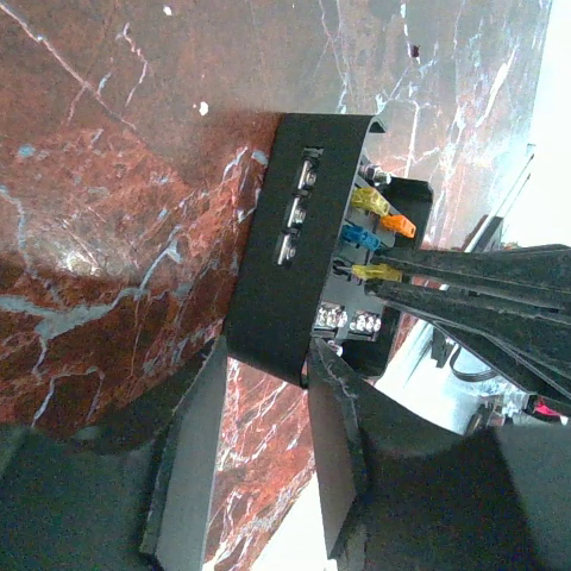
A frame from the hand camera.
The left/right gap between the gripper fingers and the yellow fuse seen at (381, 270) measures 4.3 centimetres to the right.
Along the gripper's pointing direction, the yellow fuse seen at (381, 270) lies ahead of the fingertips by 1.8 centimetres.
